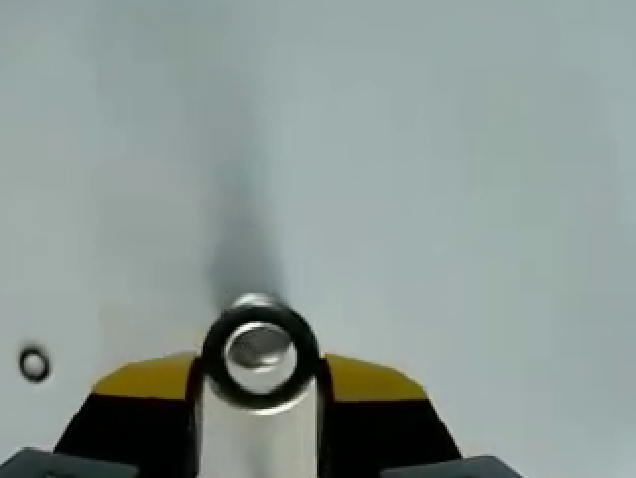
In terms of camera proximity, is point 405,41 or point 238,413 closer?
point 238,413

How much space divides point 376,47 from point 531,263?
166 mm

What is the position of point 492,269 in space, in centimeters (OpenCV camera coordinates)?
(10.2, 2.0, 23.8)

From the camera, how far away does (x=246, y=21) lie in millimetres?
240

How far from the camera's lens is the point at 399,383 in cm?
9.7

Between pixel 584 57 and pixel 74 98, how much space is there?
390mm

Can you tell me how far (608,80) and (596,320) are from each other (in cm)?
20.3

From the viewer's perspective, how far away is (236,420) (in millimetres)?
198

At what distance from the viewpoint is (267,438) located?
0.651 feet

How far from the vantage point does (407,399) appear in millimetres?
90

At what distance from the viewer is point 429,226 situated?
0.774 ft

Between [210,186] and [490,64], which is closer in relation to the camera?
[210,186]

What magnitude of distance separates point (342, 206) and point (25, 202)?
0.173 meters

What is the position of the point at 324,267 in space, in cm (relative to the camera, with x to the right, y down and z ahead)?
(0.3, 1.5, 22.0)

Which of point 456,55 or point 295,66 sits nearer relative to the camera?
point 295,66

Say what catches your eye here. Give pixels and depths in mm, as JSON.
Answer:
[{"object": "large washer", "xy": [261, 352], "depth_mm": 139}]

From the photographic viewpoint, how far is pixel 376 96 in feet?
0.805

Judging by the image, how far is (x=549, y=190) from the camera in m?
0.258
